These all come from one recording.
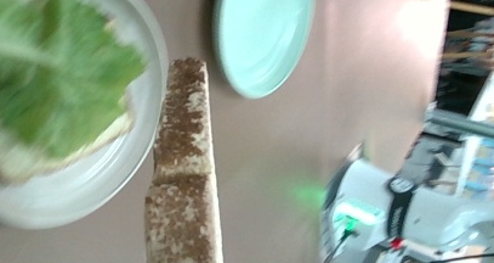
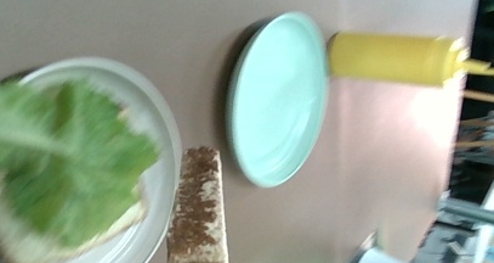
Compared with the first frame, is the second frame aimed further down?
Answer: no
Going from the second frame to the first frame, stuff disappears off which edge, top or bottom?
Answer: top
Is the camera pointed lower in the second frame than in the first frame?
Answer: no
